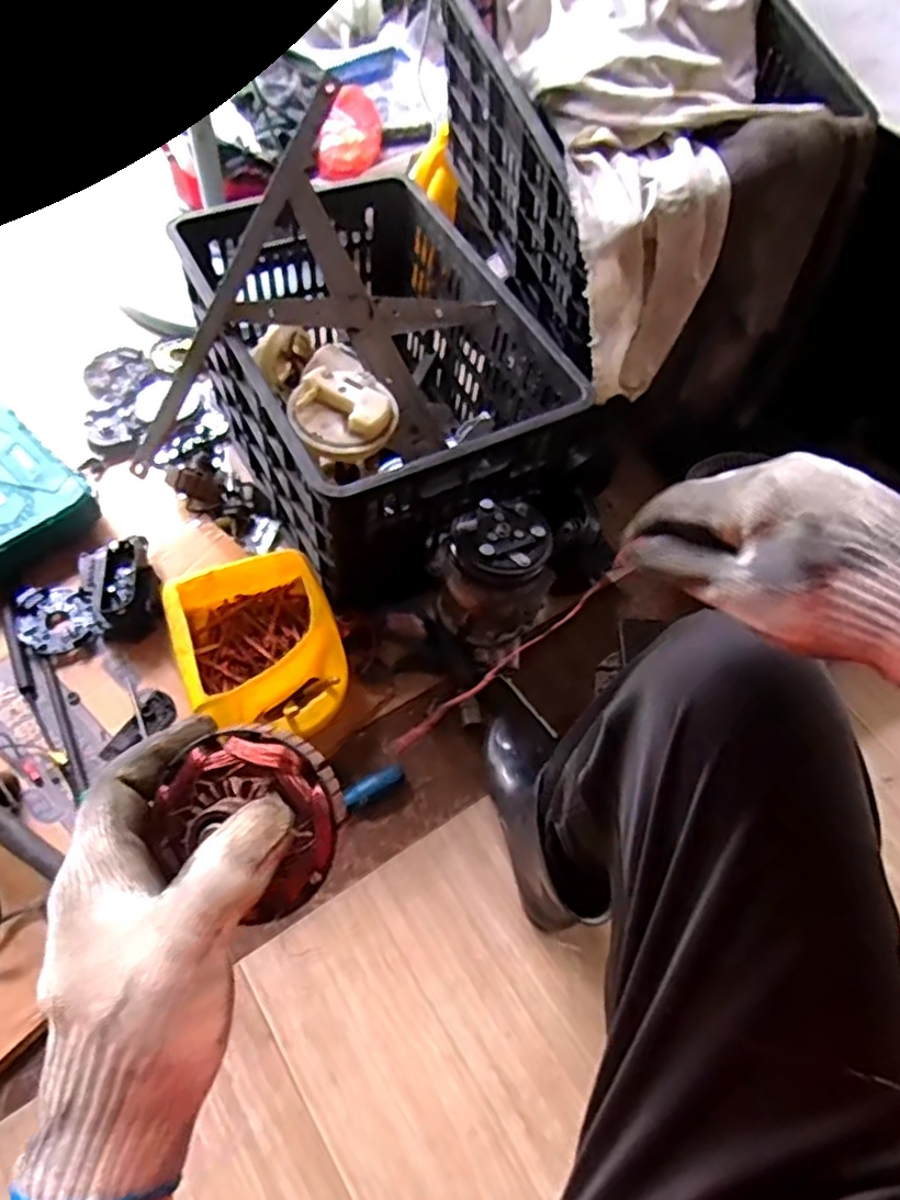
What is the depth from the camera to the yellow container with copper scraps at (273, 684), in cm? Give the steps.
Opposite edges: (251, 557), (306, 740)
Physical size across the line of sight ~ 22.7 cm
Size in pixels = sqrt((306 - 251)**2 + (740 - 557)**2) = 191 px
Focal length ~ 720 px
Depth = focal length * physical size / size in pixels = 720 * 22.7 / 191 = 85.6 cm
